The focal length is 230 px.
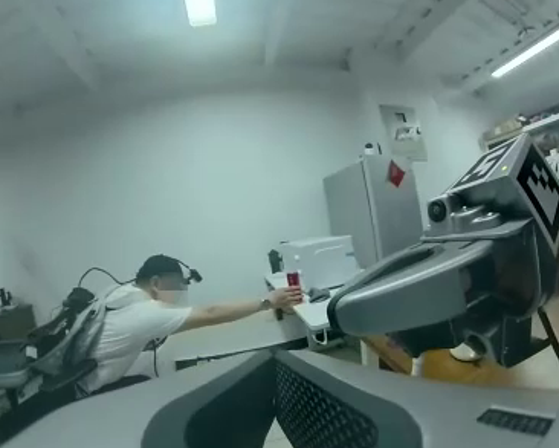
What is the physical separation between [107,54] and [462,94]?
4.508 m

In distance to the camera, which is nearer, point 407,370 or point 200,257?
point 407,370

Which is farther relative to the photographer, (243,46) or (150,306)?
(243,46)

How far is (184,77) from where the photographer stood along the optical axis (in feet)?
6.377

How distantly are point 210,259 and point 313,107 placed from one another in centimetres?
177.3

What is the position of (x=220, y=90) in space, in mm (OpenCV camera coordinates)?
(-558, -1287, 2007)

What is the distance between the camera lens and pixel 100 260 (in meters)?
1.675

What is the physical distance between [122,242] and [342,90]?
264.4 cm

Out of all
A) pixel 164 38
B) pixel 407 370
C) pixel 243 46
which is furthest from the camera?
pixel 243 46

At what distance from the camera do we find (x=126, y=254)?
172.9cm

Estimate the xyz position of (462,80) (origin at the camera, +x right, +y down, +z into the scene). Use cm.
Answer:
(281.8, -221.8, 269.2)

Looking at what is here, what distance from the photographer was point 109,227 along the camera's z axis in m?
1.714

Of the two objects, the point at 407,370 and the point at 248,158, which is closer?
the point at 407,370

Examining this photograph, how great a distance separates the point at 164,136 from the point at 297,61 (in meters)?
1.605

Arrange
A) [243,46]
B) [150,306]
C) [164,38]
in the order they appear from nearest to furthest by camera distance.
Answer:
1. [150,306]
2. [164,38]
3. [243,46]

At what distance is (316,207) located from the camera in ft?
6.870

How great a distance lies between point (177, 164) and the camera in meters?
1.876

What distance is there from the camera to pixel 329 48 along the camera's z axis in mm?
2160

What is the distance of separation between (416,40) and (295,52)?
52.95 inches

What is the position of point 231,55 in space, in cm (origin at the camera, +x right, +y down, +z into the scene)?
(-48.6, -174.8, 205.6)

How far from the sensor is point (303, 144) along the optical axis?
2.120 metres

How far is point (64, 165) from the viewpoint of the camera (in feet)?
5.420

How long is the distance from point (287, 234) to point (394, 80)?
2.118 m
